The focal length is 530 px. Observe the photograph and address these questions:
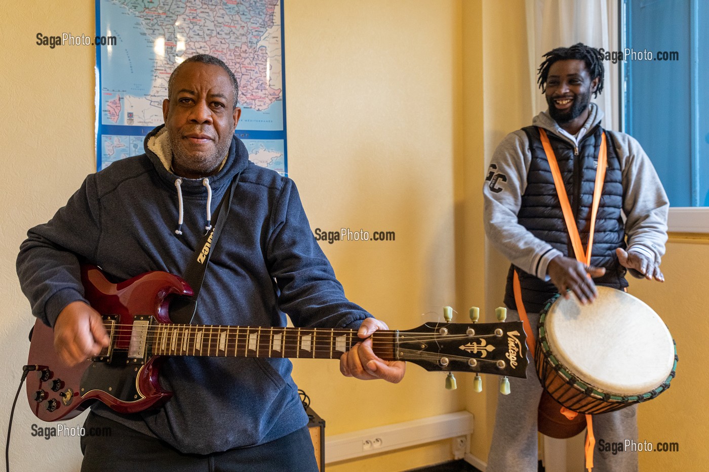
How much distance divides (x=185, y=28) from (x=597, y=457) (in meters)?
2.41

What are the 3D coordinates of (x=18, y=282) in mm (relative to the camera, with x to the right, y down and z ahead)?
(-1308, 179, 2053)

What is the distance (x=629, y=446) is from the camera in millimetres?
1971

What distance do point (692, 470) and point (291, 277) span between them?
188 cm

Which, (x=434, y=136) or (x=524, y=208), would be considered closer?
(x=524, y=208)

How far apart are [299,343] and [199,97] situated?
799mm

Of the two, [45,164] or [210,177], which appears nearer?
[210,177]

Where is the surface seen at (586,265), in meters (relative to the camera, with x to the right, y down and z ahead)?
(0.84, 0.11, 1.91)

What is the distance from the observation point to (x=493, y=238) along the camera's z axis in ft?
6.76

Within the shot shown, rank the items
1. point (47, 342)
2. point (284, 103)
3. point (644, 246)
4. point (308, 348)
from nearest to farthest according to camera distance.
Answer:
point (308, 348) → point (47, 342) → point (644, 246) → point (284, 103)

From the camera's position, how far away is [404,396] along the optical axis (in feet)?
8.87

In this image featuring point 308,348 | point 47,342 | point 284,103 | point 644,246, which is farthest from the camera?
point 284,103

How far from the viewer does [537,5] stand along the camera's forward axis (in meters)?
2.60

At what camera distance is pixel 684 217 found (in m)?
2.20

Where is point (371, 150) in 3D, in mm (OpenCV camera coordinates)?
(83, -420, 2590)

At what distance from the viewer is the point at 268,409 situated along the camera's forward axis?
140 centimetres

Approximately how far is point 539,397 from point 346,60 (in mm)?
1715

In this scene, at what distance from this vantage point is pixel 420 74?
269 centimetres

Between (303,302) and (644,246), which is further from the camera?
(644,246)

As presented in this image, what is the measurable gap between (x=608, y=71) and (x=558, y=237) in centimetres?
102

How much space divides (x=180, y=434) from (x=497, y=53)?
2.26 m

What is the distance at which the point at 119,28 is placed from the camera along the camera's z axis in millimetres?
2150

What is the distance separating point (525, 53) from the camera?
271cm
